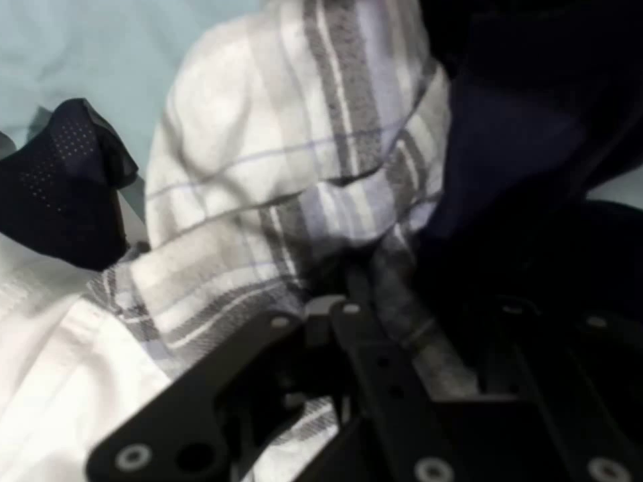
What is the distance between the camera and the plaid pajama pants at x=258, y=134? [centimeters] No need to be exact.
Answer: Estimated at 15 centimeters.
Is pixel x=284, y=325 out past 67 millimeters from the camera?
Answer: yep
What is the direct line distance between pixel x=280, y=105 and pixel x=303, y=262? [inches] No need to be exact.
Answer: Just about 2 inches.
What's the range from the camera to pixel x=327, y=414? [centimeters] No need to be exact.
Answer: 14 centimeters.
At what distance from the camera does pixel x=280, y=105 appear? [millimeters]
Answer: Maybe 146 millimeters.
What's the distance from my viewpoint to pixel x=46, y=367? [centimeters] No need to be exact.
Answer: Around 19 centimeters.
